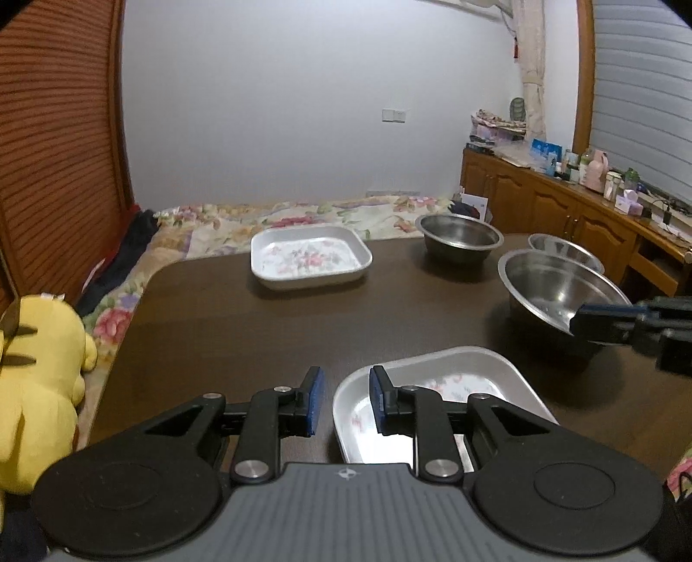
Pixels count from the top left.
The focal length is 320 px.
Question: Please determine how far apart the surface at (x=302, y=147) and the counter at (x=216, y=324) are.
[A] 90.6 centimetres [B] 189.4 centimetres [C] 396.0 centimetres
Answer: [B] 189.4 centimetres

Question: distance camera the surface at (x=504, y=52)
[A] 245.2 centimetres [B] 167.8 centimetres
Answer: [B] 167.8 centimetres

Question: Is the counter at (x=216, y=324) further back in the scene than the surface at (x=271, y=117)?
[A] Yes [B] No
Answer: [B] No

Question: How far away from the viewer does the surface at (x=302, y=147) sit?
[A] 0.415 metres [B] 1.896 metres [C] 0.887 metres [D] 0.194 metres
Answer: [B] 1.896 metres

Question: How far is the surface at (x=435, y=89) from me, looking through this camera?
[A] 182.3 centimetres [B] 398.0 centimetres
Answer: [A] 182.3 centimetres

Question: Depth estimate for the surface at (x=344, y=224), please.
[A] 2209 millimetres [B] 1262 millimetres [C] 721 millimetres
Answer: [B] 1262 millimetres

